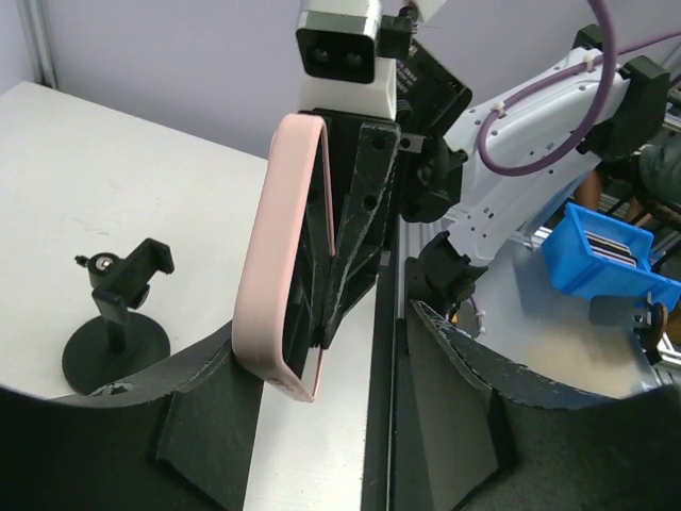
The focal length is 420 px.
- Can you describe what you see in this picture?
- A pink, phone-case-like object is held up by a black gripper above a white table with a small black stand on it, while a white robot arm and a blue bin are visible to the right.
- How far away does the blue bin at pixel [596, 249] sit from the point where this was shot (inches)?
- roughly 32.5in
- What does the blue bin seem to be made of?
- Plastic
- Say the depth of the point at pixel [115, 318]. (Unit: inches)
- roughly 13.4in
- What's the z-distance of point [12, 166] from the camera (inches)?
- roughly 24.2in
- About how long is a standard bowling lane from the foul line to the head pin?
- A standard bowling lane is about 18.3 metres (60 feet) from the foul line to the head pin.
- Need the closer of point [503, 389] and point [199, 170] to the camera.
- point [503, 389]
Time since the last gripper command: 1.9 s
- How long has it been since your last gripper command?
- It has been 1.9 seconds since my last gripper command.
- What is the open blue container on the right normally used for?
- Holding or storing things
